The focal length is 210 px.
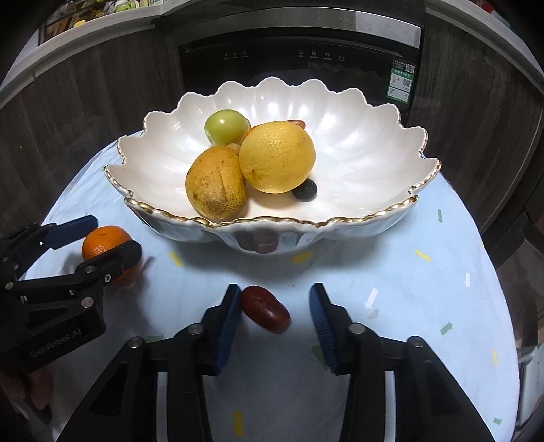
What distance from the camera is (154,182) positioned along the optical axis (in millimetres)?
157

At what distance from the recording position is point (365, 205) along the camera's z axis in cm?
14.2

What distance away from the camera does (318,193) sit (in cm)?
17.4

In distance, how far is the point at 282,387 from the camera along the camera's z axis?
9.1 cm

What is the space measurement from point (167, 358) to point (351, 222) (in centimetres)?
9.4

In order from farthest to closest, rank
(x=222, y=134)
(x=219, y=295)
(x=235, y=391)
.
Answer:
(x=222, y=134), (x=219, y=295), (x=235, y=391)

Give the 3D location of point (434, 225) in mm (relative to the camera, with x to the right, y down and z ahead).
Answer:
(146, -8, 151)

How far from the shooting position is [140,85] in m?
0.371

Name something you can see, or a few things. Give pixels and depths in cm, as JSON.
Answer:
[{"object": "date", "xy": [265, 307], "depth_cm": 10.9}]

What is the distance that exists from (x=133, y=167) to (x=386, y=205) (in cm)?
19.1

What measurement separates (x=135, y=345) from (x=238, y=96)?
29.4 cm

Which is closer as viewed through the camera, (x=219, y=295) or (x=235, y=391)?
(x=235, y=391)

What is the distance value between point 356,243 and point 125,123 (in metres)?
0.600

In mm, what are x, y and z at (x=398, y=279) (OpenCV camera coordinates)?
(86, 31, 126)

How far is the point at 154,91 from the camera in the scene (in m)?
0.423

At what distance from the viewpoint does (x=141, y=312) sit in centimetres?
11.7

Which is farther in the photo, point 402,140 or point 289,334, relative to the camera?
point 402,140

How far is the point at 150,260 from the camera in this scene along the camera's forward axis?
14.3 cm
